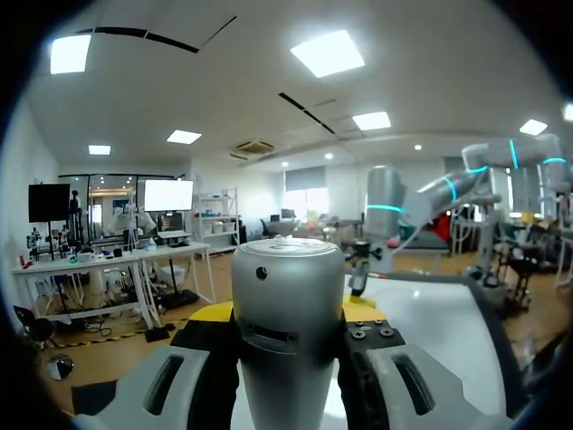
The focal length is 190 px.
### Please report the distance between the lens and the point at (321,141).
414.3cm

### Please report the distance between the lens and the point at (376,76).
167.2cm

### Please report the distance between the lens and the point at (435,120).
233.1cm

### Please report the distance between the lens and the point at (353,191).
525.9cm

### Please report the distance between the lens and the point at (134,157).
367.8cm

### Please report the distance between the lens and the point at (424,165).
408.7cm

